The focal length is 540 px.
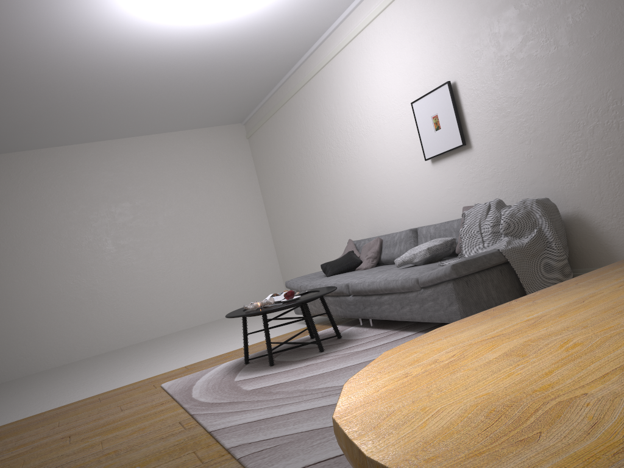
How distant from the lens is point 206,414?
10.4 feet

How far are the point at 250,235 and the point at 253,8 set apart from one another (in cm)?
470

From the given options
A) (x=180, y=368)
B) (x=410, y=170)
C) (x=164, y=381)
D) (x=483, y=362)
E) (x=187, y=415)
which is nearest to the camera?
(x=483, y=362)

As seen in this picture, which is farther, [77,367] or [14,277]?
[14,277]

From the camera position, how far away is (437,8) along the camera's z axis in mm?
4676

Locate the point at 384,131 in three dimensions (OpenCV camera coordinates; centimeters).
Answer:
(54, -110, 579)

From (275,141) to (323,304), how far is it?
4.54 meters

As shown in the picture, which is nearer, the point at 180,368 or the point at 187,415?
the point at 187,415

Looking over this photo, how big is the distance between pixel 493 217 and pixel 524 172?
58cm

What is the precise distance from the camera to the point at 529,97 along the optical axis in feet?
13.2

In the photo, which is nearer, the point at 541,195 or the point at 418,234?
the point at 541,195

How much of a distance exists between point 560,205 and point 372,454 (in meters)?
4.12

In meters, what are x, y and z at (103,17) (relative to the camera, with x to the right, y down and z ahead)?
(-2.02, -1.90, 4.74)

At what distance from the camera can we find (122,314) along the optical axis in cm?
834

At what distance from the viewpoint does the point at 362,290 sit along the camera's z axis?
4.50 meters

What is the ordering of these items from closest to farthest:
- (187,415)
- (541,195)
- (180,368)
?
1. (187,415)
2. (541,195)
3. (180,368)

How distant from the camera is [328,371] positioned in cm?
349

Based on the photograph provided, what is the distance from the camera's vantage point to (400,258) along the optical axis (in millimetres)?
4469

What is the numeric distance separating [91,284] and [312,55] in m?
4.77

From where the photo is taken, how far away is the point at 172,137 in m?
8.99

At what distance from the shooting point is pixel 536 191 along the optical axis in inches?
164

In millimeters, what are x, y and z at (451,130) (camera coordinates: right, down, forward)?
(1037, -922, 4763)

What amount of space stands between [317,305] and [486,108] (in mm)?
2462
